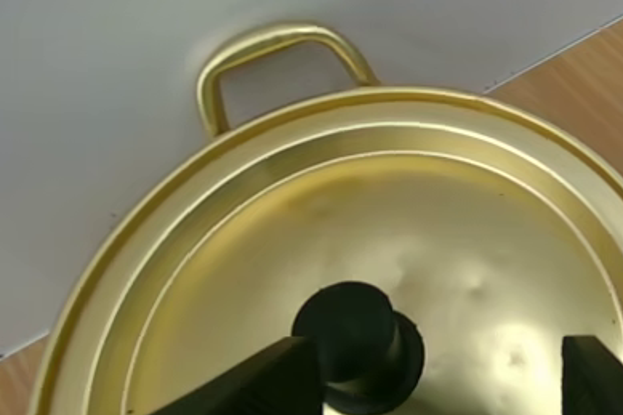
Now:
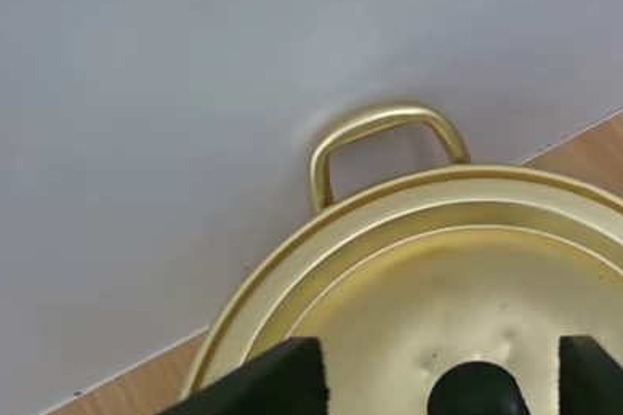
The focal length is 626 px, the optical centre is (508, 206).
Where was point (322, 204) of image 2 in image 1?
[215, 133]
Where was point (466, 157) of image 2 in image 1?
[372, 80]
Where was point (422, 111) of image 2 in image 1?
[316, 29]
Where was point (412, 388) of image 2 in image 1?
hidden
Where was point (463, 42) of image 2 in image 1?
out of view
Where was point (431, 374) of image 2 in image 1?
hidden
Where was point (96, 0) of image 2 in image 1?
out of view
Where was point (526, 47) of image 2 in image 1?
out of view
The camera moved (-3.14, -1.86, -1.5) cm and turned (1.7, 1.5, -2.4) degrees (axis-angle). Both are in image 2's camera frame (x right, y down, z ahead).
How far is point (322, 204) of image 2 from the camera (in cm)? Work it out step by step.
Same point in image 1: (215, 133)
Lens distortion: small
Corrected for the turn = (215, 133) rotated by (-1.7, -1.5, 2.4) degrees = (199, 138)
Parallax in x = 199 - 322 = -123 px
Pixels from centre = 199 - 508 = -309 px
Depth = (focal length × move right - pixels from centre × move ahead) / parallax = (626 × (-3.14) - (-309) × (-1.5)) / (-123) = (-1965.64 - 463.5) / (-123) = -2429.14 / (-123) = 19.7 cm
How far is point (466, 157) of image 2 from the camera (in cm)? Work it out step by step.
Same point in image 1: (372, 80)
Lens distortion: small
Corrected for the turn = (372, 80) rotated by (-1.7, -1.5, 2.4) degrees = (361, 93)
Parallax in x = 361 - 466 = -105 px
Pixels from centre = 361 - 508 = -147 px
Depth = (focal length × move right - pixels from centre × move ahead) / parallax = (626 × (-3.14) - (-147) × (-1.5)) / (-105) = (-1965.64 - 220.5) / (-105) = -2186.14 / (-105) = 20.8 cm
